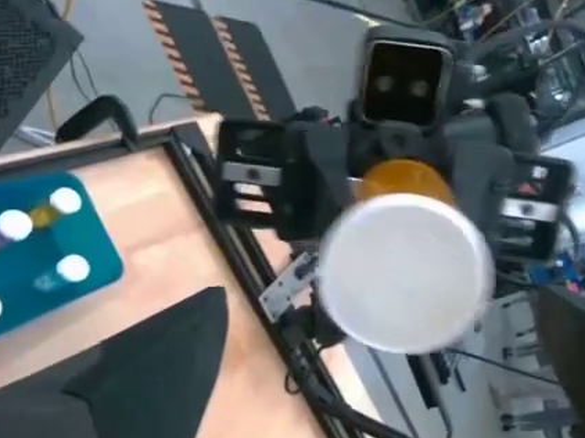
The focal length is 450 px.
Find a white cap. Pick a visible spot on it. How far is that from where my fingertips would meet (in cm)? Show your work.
Where the fingertips would meet: at (386, 308), depth ≈ 11.0 cm
White cap: at (406, 273), depth ≈ 11.5 cm
Forward = object depth - fingertip depth = 11.5 - 11.0 = 0.5 cm
Right of the fingertips ≈ 0.6 cm
Down from the fingertips ≈ -0.8 cm
Distance = sqrt(forward^2 + right^2 + down^2) = sqrt(0.5^2 + 0.6^2 + (-0.8)^2) = 1.1 cm
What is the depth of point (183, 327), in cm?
8.3
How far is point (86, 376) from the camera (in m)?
0.064
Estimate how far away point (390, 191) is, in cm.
12.0
